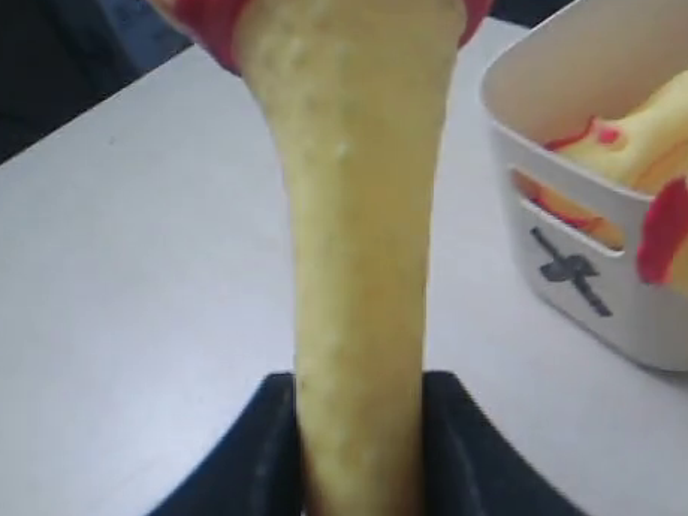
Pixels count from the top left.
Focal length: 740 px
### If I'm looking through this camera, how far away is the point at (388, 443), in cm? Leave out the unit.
9.2

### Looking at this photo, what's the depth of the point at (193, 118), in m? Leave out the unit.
0.752

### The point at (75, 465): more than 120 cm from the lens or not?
no

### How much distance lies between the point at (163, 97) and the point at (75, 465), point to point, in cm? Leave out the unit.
43.6

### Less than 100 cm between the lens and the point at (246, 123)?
yes

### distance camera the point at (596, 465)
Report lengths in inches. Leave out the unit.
15.6

